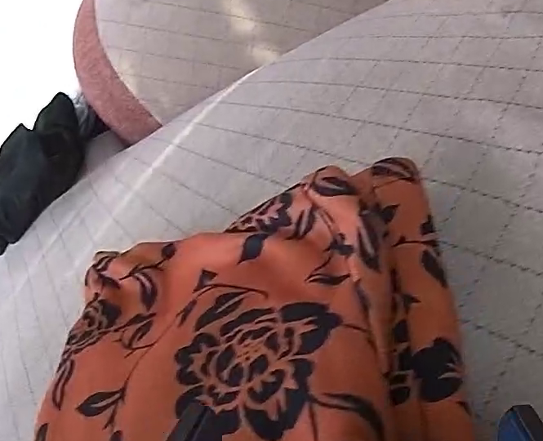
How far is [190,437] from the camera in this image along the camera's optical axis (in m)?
0.10

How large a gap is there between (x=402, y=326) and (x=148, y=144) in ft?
1.67

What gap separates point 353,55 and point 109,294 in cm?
29.1

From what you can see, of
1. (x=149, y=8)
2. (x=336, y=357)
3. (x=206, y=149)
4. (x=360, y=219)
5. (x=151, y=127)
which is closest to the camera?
(x=336, y=357)

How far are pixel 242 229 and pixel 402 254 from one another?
10.5 cm

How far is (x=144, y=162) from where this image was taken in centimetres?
58.8

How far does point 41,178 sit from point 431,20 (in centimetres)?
54.4

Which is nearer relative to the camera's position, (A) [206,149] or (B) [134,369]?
(B) [134,369]

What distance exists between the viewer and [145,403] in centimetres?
21.4

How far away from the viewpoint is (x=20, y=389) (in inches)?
16.73

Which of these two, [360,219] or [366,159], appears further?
[366,159]

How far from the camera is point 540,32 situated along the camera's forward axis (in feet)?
1.01

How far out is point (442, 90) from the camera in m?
0.33

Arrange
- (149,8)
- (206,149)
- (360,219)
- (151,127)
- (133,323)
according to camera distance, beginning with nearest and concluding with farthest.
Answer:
(360,219) < (133,323) < (206,149) < (149,8) < (151,127)

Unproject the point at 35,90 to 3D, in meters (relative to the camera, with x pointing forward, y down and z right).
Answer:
(1.028, -0.299, -0.538)

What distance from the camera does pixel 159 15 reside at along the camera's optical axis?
1.963ft

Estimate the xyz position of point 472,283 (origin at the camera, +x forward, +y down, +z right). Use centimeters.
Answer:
(22.3, 2.9, 9.4)

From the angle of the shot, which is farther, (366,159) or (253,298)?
(366,159)

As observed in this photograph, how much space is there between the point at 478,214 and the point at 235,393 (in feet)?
0.50

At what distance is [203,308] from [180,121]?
1.367 ft

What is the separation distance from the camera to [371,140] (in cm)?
34.1

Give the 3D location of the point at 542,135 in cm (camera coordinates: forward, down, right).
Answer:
(25.0, -5.1, 14.8)

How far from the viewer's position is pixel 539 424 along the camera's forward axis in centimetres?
9.2
